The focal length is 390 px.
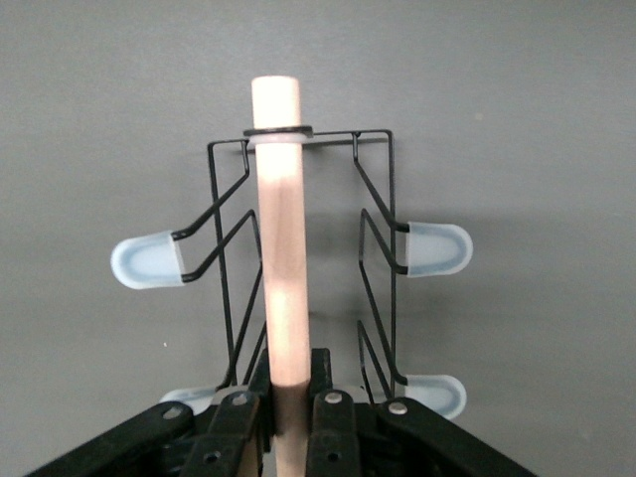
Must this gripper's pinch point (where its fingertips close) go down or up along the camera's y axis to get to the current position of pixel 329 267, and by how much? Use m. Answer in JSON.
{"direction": "up", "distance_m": 0.041}

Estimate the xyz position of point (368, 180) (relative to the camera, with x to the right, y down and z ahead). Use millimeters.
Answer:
(37, -49, 301)

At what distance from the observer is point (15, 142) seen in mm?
320

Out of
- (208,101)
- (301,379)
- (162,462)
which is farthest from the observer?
(208,101)

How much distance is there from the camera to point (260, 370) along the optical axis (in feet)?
0.463

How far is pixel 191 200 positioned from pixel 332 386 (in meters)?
0.237

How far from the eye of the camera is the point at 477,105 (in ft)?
0.959

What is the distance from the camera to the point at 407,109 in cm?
29.6

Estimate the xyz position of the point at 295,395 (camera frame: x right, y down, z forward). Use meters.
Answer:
(-0.009, 0.052, 0.130)

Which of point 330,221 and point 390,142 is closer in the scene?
point 390,142

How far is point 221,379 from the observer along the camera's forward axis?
361 millimetres

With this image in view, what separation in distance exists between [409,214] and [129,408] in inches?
12.85

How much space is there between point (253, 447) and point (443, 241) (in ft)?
0.306

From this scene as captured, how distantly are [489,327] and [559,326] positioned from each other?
60mm

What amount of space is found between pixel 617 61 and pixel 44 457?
62.5 cm

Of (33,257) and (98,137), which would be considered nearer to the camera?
(98,137)

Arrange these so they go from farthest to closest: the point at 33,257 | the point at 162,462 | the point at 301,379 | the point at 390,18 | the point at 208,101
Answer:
1. the point at 33,257
2. the point at 208,101
3. the point at 390,18
4. the point at 301,379
5. the point at 162,462

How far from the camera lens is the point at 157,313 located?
34.9cm

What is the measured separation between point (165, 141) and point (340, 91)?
147 mm

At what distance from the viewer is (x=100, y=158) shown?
12.57 inches

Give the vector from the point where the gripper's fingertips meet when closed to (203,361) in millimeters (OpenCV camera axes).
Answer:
(-100, 48, 194)

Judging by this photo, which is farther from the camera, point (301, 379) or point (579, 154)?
point (579, 154)

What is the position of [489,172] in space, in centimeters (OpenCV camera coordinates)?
(13.3, -5.6, 30.3)

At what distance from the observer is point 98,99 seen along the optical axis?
30.8 cm

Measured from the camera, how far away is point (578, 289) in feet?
1.052

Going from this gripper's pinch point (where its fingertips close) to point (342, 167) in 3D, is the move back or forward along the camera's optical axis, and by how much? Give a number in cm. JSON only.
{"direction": "forward", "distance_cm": 14.5}

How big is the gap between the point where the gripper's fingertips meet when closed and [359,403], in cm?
4.6
